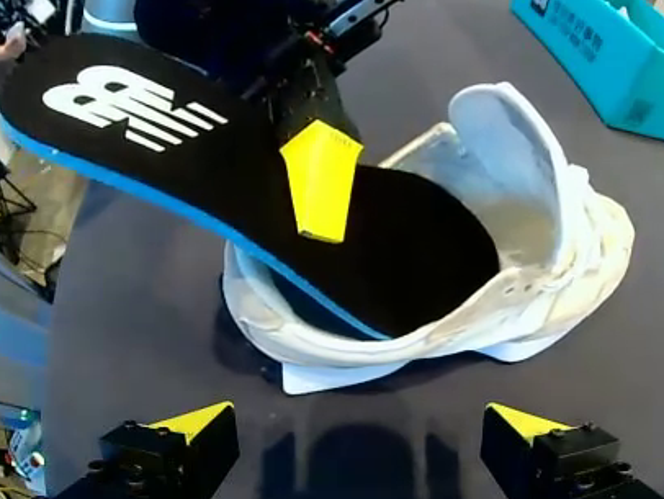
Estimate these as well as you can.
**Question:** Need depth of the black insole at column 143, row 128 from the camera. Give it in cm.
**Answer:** 8.1 centimetres

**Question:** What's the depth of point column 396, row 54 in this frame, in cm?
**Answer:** 39.2 centimetres

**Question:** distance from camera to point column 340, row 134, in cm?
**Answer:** 12.1 centimetres

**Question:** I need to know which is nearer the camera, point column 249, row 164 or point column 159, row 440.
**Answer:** Point column 159, row 440

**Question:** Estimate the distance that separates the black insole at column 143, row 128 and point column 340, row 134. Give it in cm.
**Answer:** 6.9 centimetres

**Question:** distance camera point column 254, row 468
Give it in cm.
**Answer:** 18.8 centimetres

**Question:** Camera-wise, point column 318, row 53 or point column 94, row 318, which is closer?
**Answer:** Point column 318, row 53

